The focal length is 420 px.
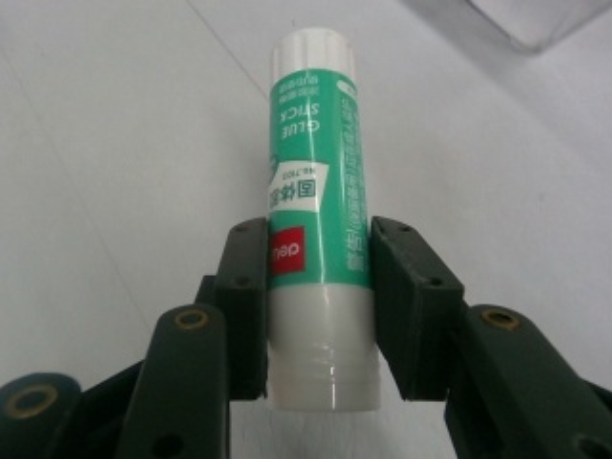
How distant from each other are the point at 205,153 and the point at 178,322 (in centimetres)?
12.1

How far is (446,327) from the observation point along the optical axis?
2.90 inches

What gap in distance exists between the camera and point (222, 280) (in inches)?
2.92

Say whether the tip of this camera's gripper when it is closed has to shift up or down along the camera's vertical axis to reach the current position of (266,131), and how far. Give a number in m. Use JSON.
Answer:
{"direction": "up", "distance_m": 0.051}

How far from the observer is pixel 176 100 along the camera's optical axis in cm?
18.6

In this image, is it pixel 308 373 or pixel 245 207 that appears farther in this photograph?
pixel 245 207

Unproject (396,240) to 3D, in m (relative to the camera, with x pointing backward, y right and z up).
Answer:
(-0.089, 0.019, -0.002)

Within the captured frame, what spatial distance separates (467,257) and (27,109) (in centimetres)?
20.5

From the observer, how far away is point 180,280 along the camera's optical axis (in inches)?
6.23

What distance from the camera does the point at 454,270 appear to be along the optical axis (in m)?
0.154

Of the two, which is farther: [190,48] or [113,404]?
[190,48]

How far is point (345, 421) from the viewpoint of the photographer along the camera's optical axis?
0.140 m

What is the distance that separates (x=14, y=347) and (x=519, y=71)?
23.3 cm

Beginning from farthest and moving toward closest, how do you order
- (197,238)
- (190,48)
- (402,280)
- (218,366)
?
1. (190,48)
2. (197,238)
3. (402,280)
4. (218,366)

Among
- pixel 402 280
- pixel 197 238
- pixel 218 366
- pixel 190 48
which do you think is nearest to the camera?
pixel 218 366

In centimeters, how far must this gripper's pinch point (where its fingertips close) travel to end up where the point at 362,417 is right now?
6.3

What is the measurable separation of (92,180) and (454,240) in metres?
0.151

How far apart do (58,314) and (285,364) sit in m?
0.119

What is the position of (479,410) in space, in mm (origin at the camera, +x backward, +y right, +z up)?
(-66, 27, -28)

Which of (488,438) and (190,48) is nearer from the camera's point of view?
(488,438)

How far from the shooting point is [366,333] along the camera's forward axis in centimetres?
8.3

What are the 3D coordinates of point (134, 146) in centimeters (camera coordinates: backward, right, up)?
(-17.9, -7.6, 3.7)

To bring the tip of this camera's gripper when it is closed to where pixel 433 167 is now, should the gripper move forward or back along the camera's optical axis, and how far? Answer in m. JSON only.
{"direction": "forward", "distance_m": 0.055}

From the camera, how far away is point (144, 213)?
16.8 centimetres

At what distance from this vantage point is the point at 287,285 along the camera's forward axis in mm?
85

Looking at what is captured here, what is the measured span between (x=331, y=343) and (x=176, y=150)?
0.128 meters

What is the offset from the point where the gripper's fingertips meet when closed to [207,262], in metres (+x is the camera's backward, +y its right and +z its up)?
(-0.047, -0.041, -0.005)
